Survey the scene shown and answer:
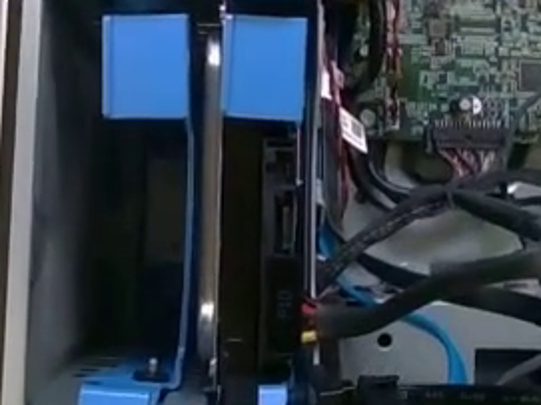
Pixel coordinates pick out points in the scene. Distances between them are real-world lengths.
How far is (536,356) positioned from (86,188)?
0.154m

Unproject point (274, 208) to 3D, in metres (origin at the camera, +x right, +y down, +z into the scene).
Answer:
(0.001, 0.001, 0.200)

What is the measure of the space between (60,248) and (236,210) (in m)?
0.060

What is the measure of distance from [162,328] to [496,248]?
0.147 meters

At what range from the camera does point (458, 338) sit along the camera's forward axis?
0.254 meters

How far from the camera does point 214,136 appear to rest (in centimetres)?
20.1

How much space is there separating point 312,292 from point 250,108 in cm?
4.8

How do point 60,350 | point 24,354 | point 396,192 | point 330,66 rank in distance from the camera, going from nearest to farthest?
point 24,354
point 60,350
point 330,66
point 396,192

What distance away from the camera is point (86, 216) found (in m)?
0.263

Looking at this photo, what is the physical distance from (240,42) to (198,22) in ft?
0.054

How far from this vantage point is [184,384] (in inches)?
8.43

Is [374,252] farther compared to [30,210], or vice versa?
[374,252]

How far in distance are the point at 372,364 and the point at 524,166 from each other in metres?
0.141

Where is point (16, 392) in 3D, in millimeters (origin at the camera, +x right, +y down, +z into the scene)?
(-57, 43, 178)

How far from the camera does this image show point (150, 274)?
0.336 meters

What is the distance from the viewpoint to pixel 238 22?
19.6 cm

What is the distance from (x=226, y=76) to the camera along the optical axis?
19.6 cm

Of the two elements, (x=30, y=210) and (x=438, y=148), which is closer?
(x=30, y=210)

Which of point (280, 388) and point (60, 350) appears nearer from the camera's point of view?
point (280, 388)

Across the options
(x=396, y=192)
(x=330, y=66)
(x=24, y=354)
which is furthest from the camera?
(x=396, y=192)

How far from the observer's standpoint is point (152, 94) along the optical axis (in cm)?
19.4

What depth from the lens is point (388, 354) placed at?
0.250 metres

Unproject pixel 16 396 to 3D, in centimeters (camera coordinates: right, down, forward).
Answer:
(-5.7, 4.4, 17.8)
